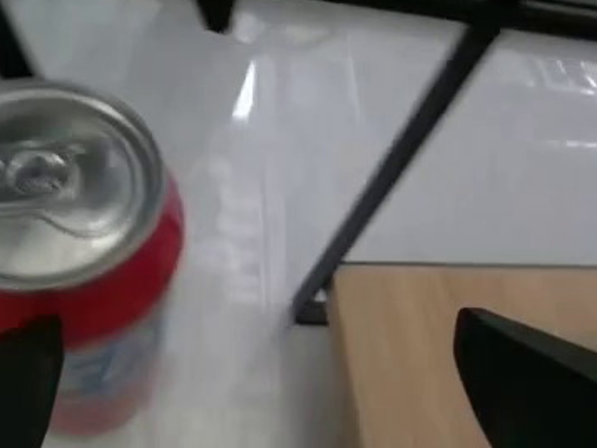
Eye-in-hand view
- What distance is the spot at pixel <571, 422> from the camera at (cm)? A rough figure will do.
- 8 cm.
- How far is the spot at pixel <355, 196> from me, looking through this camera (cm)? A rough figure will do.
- 29 cm.
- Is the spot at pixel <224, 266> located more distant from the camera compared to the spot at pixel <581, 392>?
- Yes.
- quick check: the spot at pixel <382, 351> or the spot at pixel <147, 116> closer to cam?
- The spot at pixel <382, 351>.
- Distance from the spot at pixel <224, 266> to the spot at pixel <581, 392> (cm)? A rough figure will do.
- 18 cm.
